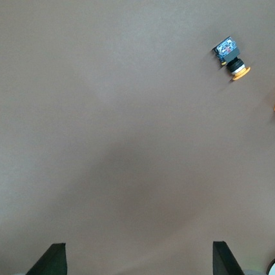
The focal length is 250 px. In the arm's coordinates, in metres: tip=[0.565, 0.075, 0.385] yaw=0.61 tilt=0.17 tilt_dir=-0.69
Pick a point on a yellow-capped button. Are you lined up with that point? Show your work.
Yellow-capped button: pixel (231, 59)
Spot straight below the gripper: (140, 133)
Gap right in the picture ≈ 0.181 m
Gap up in the picture ≈ 0.147 m
Picture right, in the arm's axes = (cos(yaw), sin(yaw)) = (cos(0.61), sin(0.61)) = (0.820, 0.573)
Picture up, in the arm's axes = (-sin(yaw), cos(yaw)) = (-0.573, 0.820)
Move = gap right * picture right + gap up * picture up = 0.181 * (0.820, 0.573) + 0.147 * (-0.573, 0.820) = (0.064, 0.224) m
Target = tip + move = (0.565, 0.075) + (0.064, 0.224) = (0.629, 0.299) m
Distance to move = sqrt(0.064^2 + 0.224^2) = 0.233 m
Lined up (within 0.02 m)? 0.233 >= 0.02, so no
